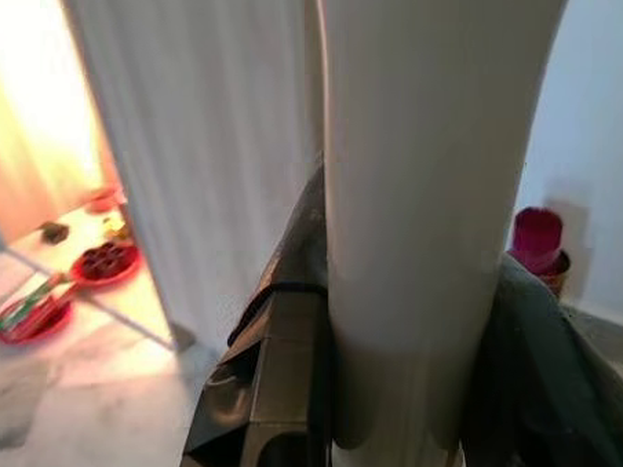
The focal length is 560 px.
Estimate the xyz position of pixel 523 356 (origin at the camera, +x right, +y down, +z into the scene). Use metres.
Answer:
(0.024, 0.014, 0.061)

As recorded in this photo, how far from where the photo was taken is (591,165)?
0.836 meters

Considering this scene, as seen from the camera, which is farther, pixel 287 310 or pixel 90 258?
pixel 90 258

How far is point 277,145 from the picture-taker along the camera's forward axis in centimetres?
63.2

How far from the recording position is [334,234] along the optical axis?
66mm

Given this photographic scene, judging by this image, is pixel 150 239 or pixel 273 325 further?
pixel 150 239

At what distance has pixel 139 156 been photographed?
0.840 meters

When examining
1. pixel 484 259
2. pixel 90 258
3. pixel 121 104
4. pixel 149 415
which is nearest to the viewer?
pixel 484 259

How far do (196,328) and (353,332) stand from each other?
955 millimetres

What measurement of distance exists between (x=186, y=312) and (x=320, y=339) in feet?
3.109

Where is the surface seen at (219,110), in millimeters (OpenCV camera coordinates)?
(-106, -145, 667)

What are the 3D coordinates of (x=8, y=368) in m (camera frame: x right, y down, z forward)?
(-0.578, 0.259, 1.122)

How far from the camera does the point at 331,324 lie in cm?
7.4

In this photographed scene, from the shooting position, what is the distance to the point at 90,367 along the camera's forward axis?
3.606 ft

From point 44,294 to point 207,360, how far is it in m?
0.412

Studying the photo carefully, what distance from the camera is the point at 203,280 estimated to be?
0.897 meters

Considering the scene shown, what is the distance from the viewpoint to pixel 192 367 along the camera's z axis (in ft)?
3.472

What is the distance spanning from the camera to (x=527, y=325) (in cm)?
6.4

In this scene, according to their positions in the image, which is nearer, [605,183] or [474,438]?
[474,438]

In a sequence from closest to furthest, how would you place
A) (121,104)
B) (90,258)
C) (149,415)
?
1. (121,104)
2. (149,415)
3. (90,258)

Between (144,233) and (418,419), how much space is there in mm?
913

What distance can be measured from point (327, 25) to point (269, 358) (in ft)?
0.125

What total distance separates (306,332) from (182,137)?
714mm
